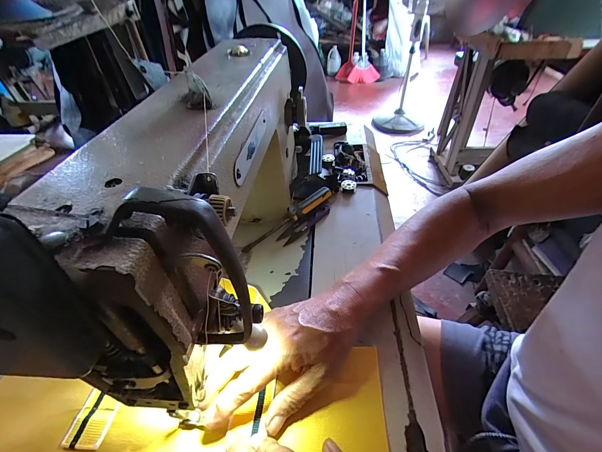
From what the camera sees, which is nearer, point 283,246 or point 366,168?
point 283,246

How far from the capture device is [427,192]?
1794mm

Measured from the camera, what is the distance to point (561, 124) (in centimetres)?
94.9

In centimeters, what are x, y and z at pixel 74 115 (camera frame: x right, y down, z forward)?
(-82.5, -40.0, 105.8)

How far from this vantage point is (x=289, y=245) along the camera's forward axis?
409 mm

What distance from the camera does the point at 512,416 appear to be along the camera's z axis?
0.347m

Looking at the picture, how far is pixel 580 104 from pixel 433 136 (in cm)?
147.0

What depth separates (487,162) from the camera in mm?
1243

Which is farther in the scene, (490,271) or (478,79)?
(478,79)

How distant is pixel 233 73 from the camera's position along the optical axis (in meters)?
0.275

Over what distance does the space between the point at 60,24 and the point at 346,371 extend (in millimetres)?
563

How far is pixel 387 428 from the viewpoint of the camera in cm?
24.3

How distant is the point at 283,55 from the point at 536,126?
3.375 feet

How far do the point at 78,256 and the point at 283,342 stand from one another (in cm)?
17.2

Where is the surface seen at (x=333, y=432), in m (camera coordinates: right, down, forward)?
(0.027, 0.171, 0.241)

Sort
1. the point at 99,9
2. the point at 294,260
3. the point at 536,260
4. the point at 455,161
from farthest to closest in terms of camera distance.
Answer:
the point at 455,161 → the point at 536,260 → the point at 99,9 → the point at 294,260

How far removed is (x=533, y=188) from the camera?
292 millimetres

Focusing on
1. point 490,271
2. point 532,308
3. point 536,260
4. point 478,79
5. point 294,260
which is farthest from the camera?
point 478,79

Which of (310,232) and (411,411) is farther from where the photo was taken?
(310,232)

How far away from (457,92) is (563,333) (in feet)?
6.912

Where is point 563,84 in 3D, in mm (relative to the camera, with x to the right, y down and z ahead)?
(864, -466, 958)

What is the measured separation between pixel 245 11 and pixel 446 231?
1.007m

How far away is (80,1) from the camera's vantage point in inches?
17.52
